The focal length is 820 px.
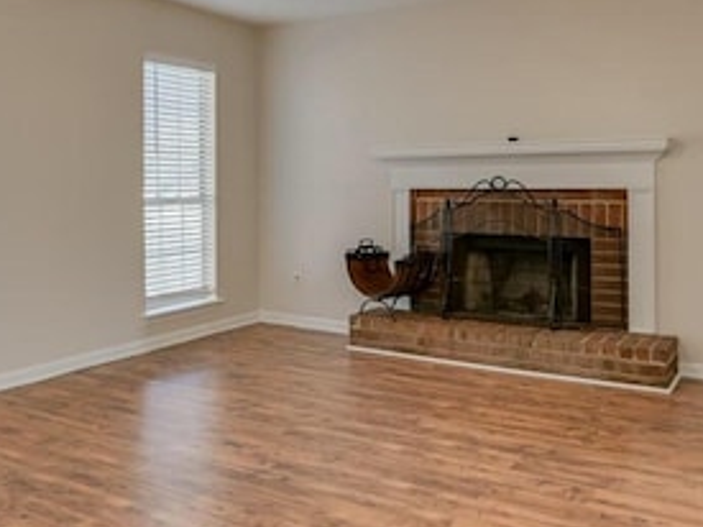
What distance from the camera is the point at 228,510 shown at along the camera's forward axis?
3121 millimetres

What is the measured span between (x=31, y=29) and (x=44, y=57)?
0.63 ft

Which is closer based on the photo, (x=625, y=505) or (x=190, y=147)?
(x=625, y=505)

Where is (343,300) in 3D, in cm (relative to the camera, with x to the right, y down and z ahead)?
(-9, 28, 669)

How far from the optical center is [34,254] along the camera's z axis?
4.79 metres

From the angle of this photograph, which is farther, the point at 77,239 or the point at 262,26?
the point at 262,26

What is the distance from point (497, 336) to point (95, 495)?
3065 millimetres

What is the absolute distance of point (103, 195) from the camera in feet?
17.4

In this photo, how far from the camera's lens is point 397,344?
5845 millimetres

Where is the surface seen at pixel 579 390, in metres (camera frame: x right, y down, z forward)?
(1.26, 0.70, 5.15)

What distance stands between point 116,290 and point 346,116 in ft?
7.61

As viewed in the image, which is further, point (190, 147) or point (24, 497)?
point (190, 147)

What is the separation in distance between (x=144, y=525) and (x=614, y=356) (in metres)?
3.21

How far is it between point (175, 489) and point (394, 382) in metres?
2.10

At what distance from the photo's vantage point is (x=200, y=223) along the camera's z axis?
641 cm

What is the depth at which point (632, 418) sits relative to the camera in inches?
181

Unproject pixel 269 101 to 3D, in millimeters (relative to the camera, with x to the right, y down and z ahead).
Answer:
(-704, -1375, 6844)

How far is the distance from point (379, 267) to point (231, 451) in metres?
2.47

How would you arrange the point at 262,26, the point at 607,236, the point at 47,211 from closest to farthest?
the point at 47,211, the point at 607,236, the point at 262,26

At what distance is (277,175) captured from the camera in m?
6.88

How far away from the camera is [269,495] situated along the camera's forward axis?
3.29 m

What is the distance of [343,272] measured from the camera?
6.67m

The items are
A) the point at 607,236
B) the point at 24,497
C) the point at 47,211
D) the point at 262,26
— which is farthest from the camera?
the point at 262,26
